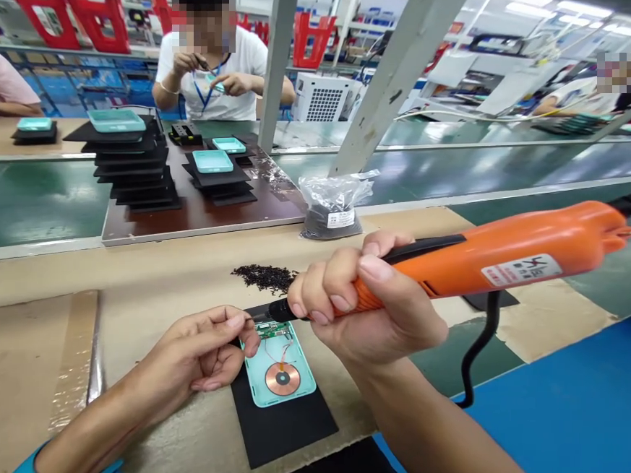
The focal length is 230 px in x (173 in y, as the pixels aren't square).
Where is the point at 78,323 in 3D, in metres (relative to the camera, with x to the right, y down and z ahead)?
(-0.301, 0.148, 0.232)

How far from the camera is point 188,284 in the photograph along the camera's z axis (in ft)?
1.045

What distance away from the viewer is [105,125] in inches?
11.66

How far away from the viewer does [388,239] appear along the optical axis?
156mm

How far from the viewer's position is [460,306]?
43.0 cm

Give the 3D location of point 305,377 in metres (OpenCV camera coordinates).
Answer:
(-0.011, 0.219, 0.258)

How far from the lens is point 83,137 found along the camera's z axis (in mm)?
272

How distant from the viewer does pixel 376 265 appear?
132 millimetres

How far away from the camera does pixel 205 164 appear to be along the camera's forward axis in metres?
0.441

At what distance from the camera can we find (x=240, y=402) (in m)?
0.225

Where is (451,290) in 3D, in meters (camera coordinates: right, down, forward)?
(0.074, 0.041, 0.143)

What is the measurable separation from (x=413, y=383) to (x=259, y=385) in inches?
6.47

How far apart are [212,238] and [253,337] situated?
0.269 metres

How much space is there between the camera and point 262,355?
26.5cm
